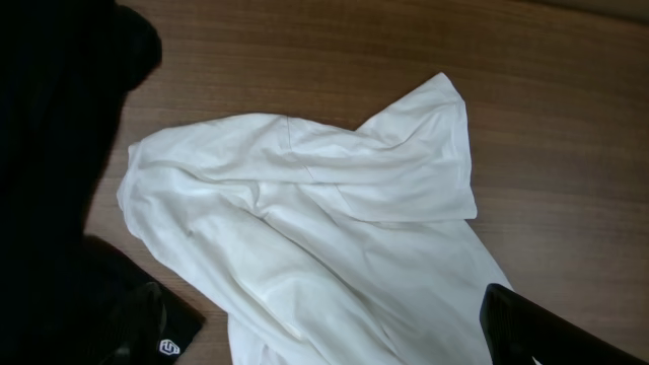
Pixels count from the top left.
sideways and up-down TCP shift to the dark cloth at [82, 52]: 21.9 cm left; 4.9 cm up
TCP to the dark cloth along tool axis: 24.5 cm
